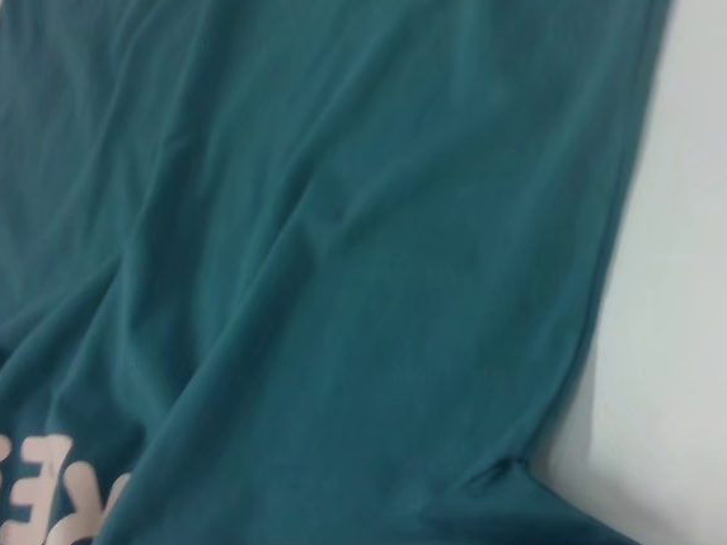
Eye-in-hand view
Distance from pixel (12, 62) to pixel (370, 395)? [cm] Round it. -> approx. 41 cm
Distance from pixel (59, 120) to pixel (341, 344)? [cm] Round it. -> approx. 29 cm
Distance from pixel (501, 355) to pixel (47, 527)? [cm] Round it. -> approx. 23 cm
